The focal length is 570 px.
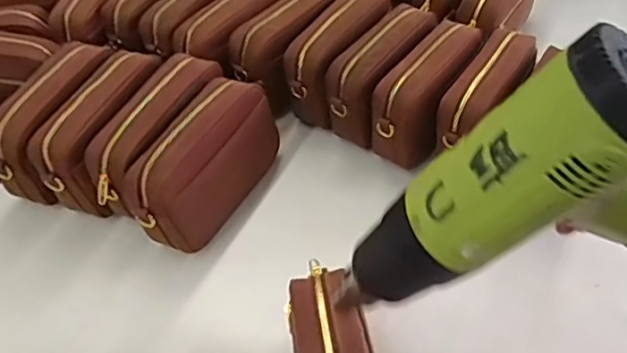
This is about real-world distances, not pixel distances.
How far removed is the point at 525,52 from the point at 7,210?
0.643 m

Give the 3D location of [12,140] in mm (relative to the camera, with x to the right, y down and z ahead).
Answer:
(-310, -40, 659)

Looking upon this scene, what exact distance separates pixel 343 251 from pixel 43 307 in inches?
12.92

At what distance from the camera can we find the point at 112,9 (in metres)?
0.795

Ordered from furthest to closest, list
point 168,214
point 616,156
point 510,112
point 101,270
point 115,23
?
point 115,23 → point 101,270 → point 168,214 → point 510,112 → point 616,156

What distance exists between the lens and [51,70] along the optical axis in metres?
0.692

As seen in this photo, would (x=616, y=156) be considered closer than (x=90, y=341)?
Yes

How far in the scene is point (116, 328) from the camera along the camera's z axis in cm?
66.2

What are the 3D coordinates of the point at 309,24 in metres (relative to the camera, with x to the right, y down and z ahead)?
(-0.002, -0.195, 0.734)

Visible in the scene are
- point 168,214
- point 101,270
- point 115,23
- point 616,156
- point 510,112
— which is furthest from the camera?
point 115,23

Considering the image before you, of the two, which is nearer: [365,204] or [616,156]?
[616,156]

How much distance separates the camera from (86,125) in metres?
0.665

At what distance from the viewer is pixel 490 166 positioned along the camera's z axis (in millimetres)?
288

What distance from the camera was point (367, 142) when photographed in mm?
721

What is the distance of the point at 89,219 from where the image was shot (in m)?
0.722

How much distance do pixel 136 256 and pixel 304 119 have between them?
264 mm

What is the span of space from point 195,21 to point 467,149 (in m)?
0.542

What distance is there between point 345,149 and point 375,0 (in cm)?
20.6

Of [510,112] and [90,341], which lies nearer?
[510,112]

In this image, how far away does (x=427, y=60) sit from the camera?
0.656 m

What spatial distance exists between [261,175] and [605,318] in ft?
1.402

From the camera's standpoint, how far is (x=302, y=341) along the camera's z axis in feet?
1.590

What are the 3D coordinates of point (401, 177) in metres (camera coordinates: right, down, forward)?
(0.115, 0.001, 0.728)
